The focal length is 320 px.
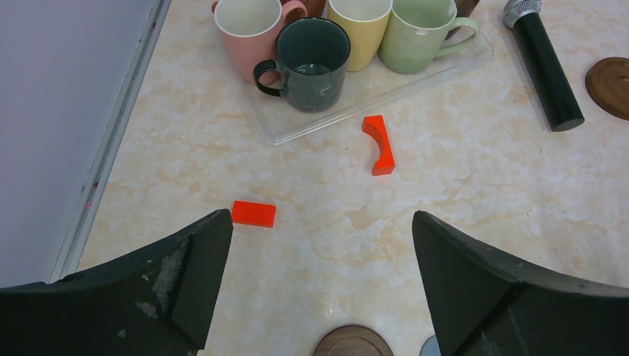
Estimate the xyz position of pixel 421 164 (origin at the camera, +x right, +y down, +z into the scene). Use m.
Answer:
(0.135, -0.018, 0.424)

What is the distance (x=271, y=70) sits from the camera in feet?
1.280

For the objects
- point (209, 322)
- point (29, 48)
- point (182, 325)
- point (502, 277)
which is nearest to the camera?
point (502, 277)

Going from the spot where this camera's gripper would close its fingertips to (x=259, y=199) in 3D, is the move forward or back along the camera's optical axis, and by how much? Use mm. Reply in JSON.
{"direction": "forward", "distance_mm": 252}

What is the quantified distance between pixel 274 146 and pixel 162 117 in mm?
165

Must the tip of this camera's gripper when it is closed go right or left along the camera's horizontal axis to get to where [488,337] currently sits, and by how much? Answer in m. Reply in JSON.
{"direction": "right", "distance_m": 0.043}

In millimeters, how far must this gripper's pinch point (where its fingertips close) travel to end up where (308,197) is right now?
255

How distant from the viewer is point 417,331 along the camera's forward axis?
34.6 centimetres

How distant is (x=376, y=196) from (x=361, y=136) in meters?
0.088

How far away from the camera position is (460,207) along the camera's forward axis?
0.402 metres

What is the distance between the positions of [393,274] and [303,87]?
24.8cm

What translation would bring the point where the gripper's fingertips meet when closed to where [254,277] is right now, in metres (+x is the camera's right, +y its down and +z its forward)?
(-0.074, 0.094, 0.216)

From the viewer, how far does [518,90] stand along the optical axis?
18.66 inches

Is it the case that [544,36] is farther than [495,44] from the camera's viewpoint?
No

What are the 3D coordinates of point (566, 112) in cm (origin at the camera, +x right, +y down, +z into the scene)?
(33.0, -8.8, 42.3)

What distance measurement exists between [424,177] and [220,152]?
27.0 cm

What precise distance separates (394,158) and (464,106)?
138 mm

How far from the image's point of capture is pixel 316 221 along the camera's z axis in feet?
1.285

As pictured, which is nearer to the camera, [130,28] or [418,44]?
[418,44]

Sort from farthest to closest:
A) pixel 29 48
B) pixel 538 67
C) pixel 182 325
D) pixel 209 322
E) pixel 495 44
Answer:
1. pixel 495 44
2. pixel 538 67
3. pixel 29 48
4. pixel 209 322
5. pixel 182 325

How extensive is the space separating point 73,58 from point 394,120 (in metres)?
0.437

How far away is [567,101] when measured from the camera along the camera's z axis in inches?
16.83

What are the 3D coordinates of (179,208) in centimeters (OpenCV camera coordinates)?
(-17.3, 3.7, 39.4)

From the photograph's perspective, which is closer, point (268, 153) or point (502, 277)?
point (502, 277)

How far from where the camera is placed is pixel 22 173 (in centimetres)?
36.0

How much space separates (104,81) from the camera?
1.556 feet

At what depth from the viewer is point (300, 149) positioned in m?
0.429
